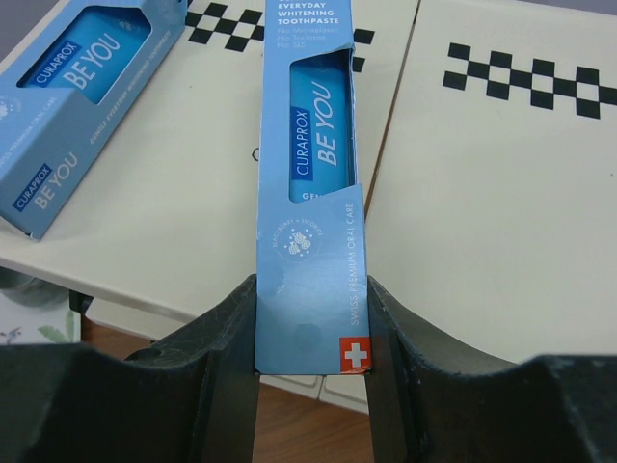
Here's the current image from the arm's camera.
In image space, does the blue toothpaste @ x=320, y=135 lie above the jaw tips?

Yes.

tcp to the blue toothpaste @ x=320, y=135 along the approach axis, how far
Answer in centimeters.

4.2 cm.

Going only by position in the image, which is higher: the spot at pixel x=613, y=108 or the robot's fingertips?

The spot at pixel x=613, y=108.

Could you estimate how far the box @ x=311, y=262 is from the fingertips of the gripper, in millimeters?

26 mm.

